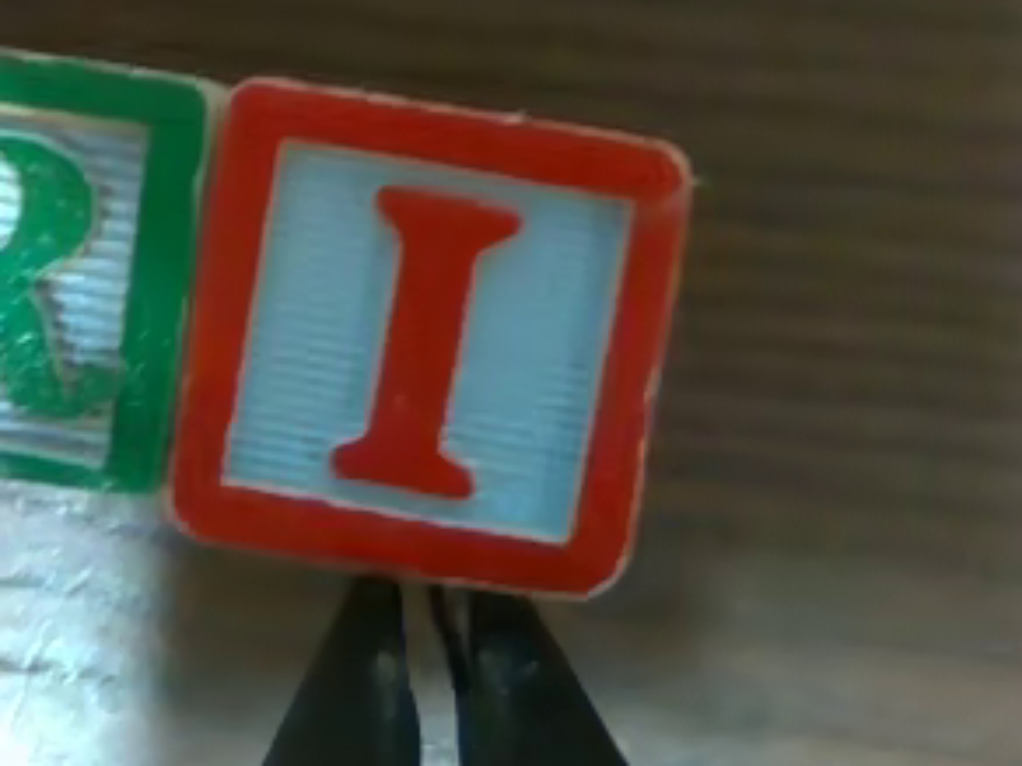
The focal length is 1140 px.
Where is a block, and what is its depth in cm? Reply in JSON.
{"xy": [439, 243], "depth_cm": 7.2}
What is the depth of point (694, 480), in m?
0.103
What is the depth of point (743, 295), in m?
0.102
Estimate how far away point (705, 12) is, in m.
0.101
